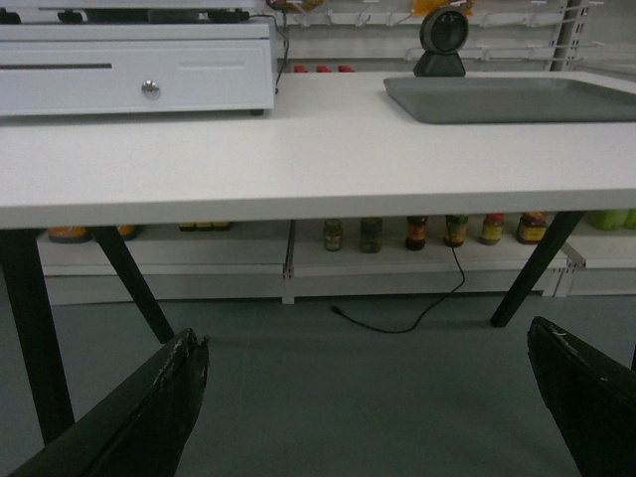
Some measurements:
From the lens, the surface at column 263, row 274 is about 52 in away.
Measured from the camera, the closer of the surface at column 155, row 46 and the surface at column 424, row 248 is the surface at column 155, row 46.
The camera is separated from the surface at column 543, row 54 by 53 in.
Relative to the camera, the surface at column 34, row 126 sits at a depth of 20 in.
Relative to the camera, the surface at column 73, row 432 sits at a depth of 3 in.
